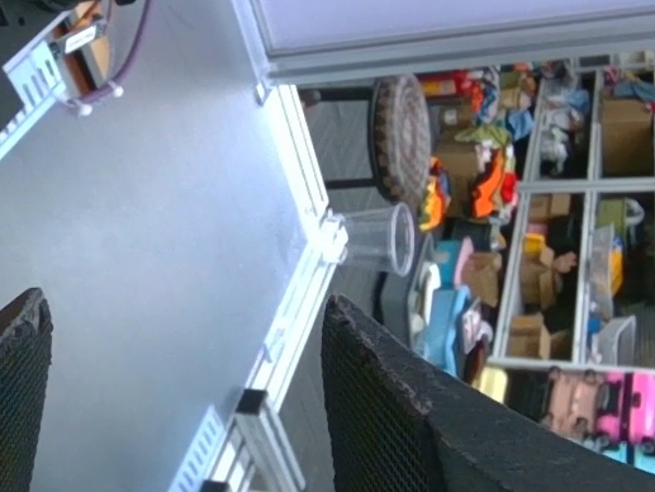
The point at (523, 355) is how far from the camera? Answer: 4.43 m
Is it more than 2.6 m from the camera to the point at (417, 306)? Answer: yes
The point at (445, 353) and the point at (104, 203): which is further from the camera? Answer: the point at (445, 353)
